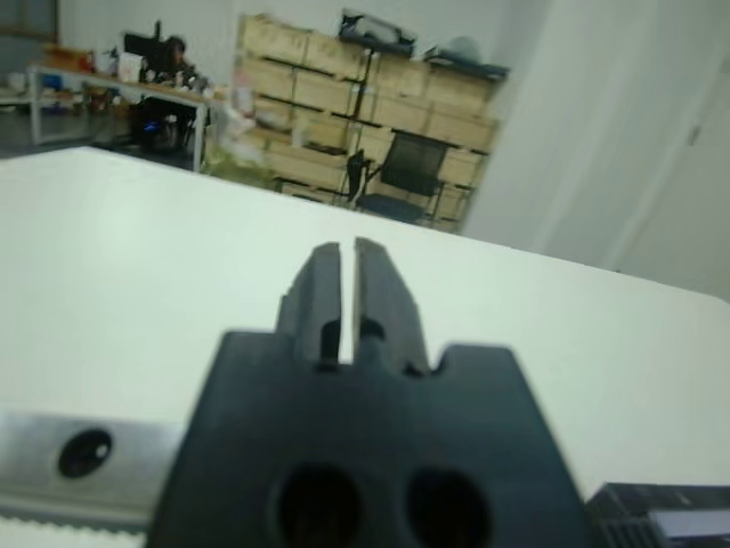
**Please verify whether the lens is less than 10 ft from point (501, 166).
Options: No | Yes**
Yes

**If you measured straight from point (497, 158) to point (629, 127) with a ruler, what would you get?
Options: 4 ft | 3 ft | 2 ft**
3 ft

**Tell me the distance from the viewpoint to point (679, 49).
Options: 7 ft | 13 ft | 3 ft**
7 ft

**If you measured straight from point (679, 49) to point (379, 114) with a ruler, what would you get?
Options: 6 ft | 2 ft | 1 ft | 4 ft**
6 ft

